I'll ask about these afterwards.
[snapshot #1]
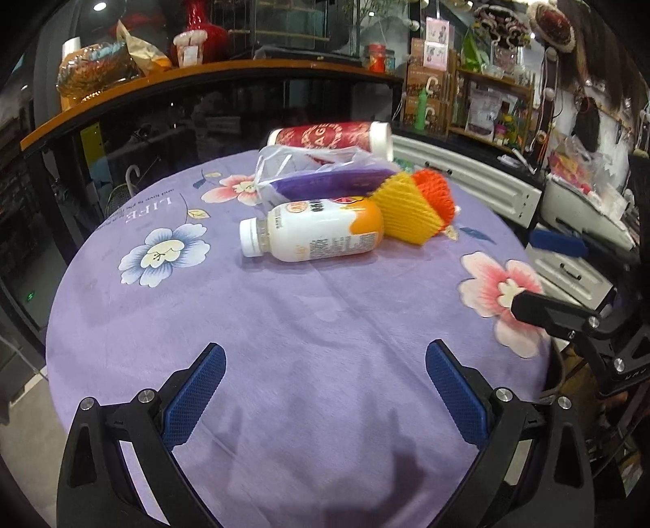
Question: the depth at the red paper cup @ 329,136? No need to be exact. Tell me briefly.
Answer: It's about 0.28 metres away.

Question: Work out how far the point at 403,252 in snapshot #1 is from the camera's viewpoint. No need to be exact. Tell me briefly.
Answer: That's 0.28 metres.

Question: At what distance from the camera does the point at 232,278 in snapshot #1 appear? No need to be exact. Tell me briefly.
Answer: Roughly 0.24 metres from the viewpoint.

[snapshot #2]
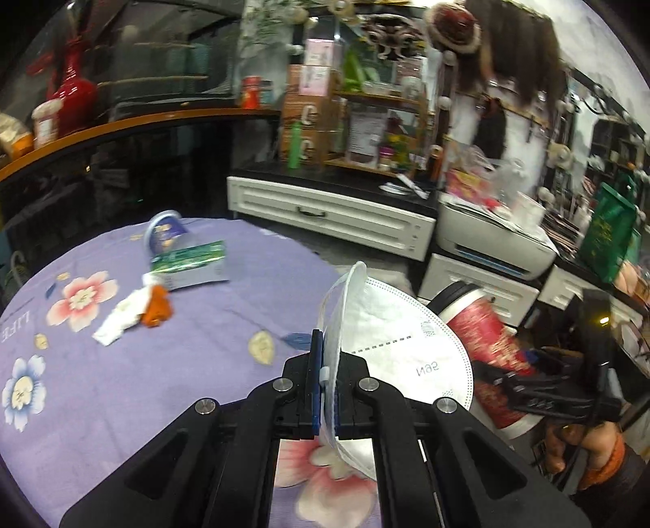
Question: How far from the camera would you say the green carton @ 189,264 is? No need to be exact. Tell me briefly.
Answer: 0.30 metres from the camera.

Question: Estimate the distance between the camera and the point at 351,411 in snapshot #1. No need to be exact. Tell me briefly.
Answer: About 0.15 metres from the camera.

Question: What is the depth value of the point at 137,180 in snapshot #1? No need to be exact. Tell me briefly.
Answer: 0.65 metres or so.

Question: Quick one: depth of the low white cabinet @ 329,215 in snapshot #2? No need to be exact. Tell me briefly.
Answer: Looks like 0.81 metres.

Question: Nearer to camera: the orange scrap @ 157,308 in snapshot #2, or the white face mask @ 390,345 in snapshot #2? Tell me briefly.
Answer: The white face mask is closer to the camera.

